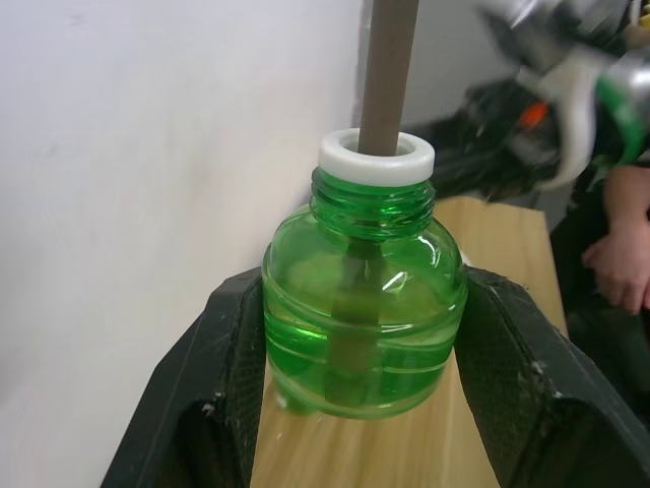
how wide the green bottle is?
4.0 cm
